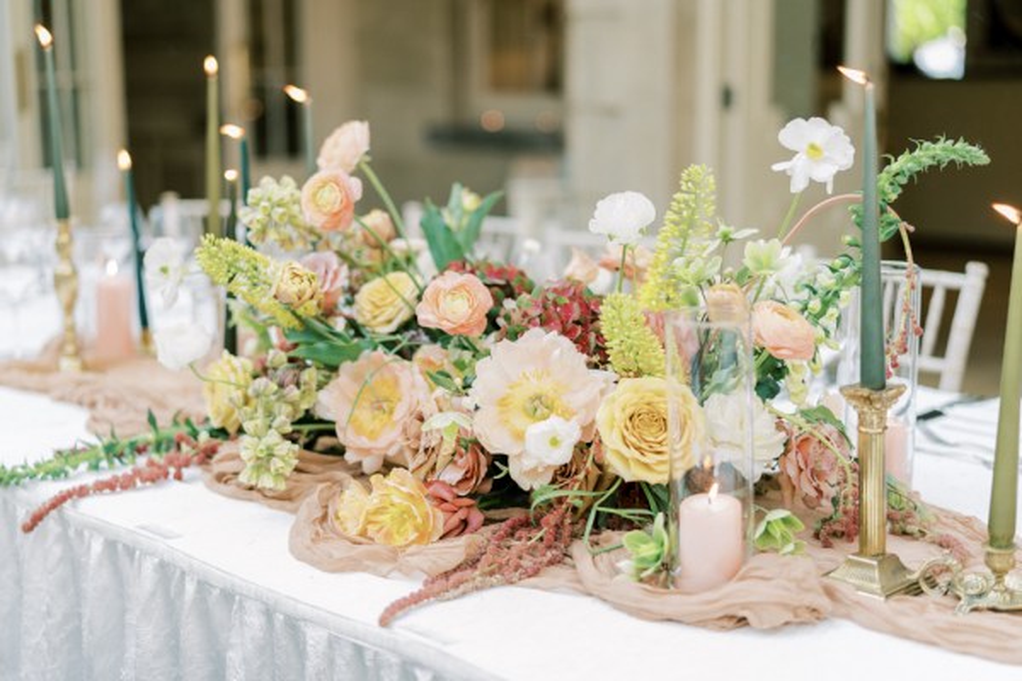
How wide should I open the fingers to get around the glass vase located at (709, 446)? Around 0.07 meters.
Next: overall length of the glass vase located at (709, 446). Around 0.26 meters.
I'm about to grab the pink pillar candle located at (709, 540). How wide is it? Around 0.06 meters.
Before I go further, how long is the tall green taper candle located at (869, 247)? Around 0.28 meters.
